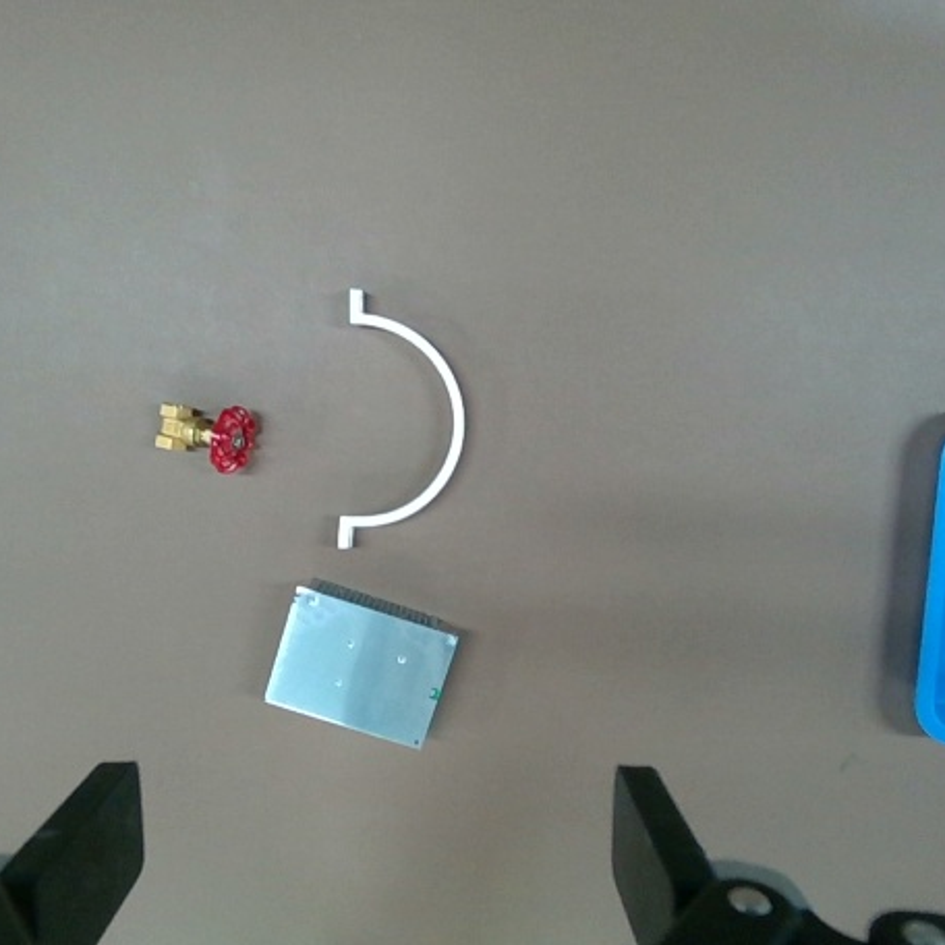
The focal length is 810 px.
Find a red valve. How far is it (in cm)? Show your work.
Pixel: (235, 436)
Edge pixels: (218, 471), (245, 408)
Apparent size = sqrt((245 - 218)**2 + (471 - 408)**2) = 69 px
Actual size ~ 5.2 cm
Distance = focal length * actual size / apparent size = 810 * 5.2 / 69 = 61.0 cm
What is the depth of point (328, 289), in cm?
61.8
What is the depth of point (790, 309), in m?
0.613
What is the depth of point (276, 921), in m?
0.694
